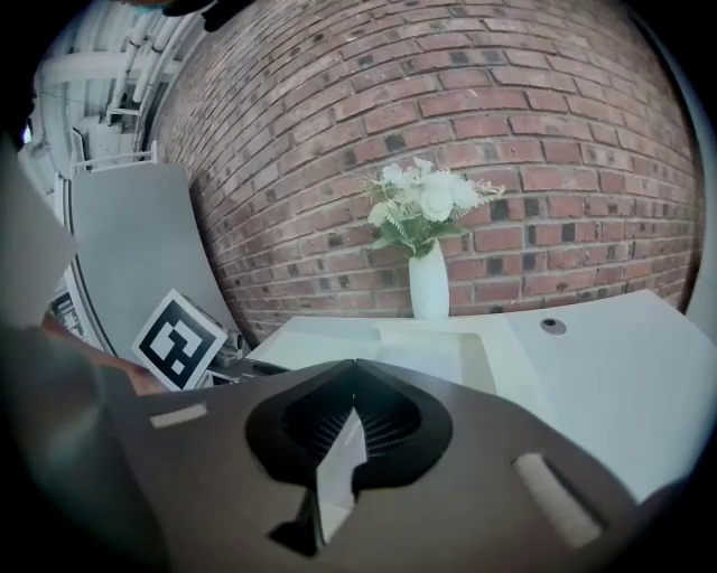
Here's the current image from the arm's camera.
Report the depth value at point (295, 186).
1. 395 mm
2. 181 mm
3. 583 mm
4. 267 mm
1
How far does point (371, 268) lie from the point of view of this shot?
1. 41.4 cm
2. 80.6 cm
1
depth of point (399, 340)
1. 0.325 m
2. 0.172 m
1
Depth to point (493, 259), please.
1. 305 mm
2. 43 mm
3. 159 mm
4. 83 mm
1
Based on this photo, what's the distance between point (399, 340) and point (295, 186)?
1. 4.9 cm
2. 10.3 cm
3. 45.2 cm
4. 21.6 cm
3
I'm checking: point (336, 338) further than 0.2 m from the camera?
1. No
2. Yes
2
